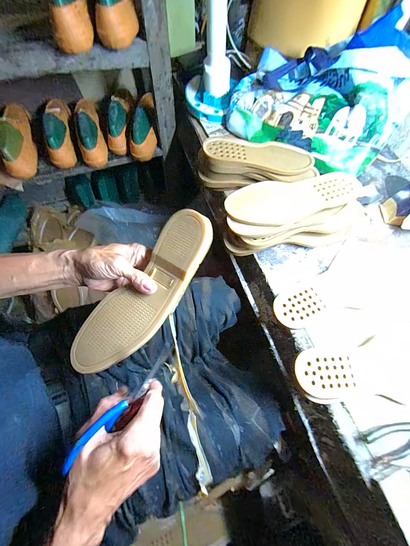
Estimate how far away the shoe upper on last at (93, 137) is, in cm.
70.5
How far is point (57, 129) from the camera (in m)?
0.666
